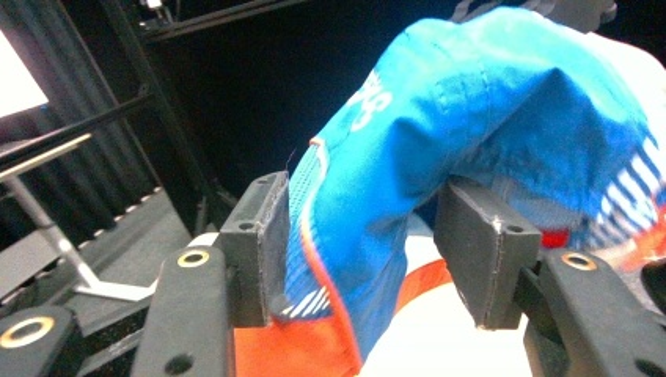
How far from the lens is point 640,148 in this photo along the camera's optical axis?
9.1 cm

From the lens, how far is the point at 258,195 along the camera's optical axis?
0.306ft

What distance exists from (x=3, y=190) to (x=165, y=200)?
1.10 meters

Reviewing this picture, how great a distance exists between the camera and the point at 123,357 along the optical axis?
0.06m

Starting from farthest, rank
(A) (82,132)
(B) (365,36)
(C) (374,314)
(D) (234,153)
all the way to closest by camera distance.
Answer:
(D) (234,153)
(A) (82,132)
(B) (365,36)
(C) (374,314)

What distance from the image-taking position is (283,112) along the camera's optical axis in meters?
1.29

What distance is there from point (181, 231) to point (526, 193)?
83.81 inches

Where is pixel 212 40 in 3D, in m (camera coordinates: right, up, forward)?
(-0.431, 0.534, 1.216)

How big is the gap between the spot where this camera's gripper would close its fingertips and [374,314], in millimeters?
35

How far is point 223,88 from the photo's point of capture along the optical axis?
4.345 ft

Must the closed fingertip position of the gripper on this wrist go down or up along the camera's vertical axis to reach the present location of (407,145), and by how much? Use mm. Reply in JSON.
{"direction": "up", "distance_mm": 19}

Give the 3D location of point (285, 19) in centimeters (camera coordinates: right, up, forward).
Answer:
(-15.3, 53.8, 107.8)

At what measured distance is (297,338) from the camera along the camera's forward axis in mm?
98

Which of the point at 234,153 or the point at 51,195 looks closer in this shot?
the point at 234,153

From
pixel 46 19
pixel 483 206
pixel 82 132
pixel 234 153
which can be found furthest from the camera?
pixel 46 19

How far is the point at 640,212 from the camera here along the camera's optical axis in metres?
0.10

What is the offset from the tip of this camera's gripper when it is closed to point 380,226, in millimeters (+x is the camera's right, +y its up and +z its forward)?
(4, -3, -18)

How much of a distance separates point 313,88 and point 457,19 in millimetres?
1010

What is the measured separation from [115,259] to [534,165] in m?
2.23

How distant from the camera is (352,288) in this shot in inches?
3.82

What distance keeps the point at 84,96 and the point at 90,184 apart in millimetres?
613

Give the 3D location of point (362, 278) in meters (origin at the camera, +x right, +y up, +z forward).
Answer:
(0.008, -0.026, 0.097)

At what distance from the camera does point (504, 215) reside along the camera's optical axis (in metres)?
0.08

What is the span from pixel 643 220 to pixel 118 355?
5.66 inches

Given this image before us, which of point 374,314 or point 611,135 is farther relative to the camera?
point 374,314

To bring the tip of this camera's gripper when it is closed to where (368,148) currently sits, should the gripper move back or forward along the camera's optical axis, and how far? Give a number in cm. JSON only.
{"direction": "back", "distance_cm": 2.3}

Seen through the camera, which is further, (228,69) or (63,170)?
(63,170)
